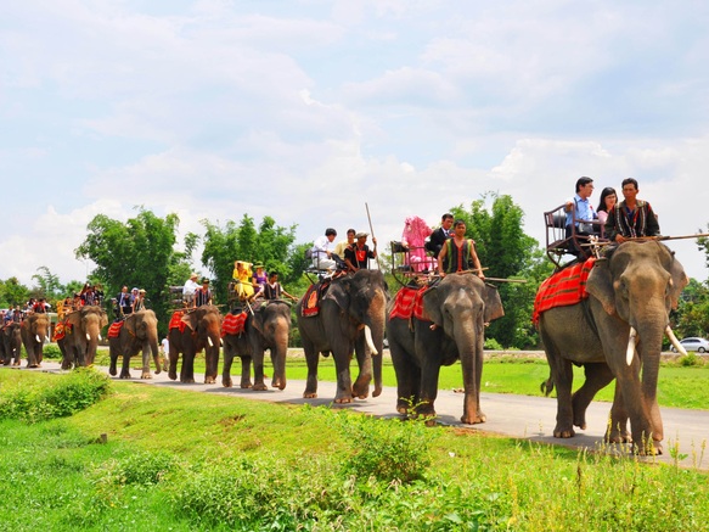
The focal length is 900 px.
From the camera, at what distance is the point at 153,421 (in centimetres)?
1663

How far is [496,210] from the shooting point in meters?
63.6

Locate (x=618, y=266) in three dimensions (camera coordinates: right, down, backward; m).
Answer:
(2.98, 0.00, -10.18)

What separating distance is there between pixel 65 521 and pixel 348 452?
11.2 ft

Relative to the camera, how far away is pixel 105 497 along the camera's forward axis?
36.8ft

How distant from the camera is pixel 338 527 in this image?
8.05 meters

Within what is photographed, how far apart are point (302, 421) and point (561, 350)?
3.95 m

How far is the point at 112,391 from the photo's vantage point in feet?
69.5

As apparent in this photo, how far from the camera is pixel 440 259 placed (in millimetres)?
13516

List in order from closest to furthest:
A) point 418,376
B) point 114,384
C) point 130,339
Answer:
point 418,376 < point 114,384 < point 130,339

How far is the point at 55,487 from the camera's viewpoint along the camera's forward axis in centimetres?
1222

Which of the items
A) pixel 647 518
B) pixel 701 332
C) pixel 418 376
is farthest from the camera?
pixel 701 332

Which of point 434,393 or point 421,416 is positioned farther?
point 434,393

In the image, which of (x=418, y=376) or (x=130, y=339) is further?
(x=130, y=339)

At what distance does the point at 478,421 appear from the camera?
40.6 ft

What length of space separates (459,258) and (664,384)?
1023 cm

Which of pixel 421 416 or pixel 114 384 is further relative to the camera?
pixel 114 384

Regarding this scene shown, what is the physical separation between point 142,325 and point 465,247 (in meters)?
16.7

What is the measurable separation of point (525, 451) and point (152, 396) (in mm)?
11683

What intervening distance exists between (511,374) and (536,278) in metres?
35.1

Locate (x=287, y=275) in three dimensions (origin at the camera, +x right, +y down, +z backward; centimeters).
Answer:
(-498, 73, -6697)

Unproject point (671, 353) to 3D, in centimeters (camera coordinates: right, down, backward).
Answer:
(1220, 337, -3464)

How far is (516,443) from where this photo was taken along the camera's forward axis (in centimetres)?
1017
